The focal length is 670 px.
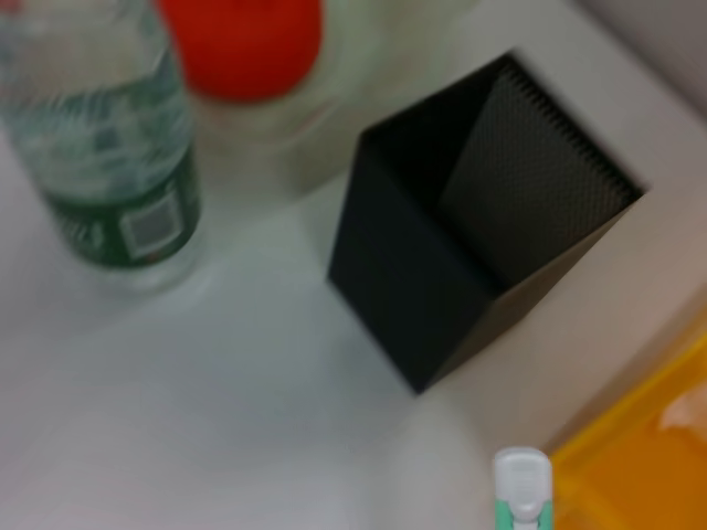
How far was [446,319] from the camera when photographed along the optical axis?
233 millimetres

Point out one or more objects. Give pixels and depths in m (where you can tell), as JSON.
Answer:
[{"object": "black mesh pen holder", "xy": [476, 244]}, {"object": "bottle", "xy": [109, 165], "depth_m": 0.219}]

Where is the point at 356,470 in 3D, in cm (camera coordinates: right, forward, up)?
(-0.2, 28.1, -8.6)

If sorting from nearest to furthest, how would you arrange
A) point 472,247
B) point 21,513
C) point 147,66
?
point 147,66, point 21,513, point 472,247

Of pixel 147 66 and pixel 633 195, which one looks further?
pixel 633 195

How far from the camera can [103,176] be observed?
22.2cm

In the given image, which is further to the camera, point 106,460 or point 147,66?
point 106,460

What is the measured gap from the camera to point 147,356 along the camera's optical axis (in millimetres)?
290

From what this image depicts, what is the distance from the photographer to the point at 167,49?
0.697ft

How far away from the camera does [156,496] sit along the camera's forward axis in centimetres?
26.7

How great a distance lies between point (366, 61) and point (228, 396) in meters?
0.199

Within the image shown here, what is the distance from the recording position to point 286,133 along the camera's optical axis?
34.7 centimetres

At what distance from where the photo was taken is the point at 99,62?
0.192m

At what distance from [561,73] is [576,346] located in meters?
0.167

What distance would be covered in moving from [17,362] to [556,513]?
0.728 ft

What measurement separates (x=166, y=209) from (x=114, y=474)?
0.108m

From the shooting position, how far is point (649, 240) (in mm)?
351

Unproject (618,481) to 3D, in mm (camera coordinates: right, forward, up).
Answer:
(111, 292, -93)
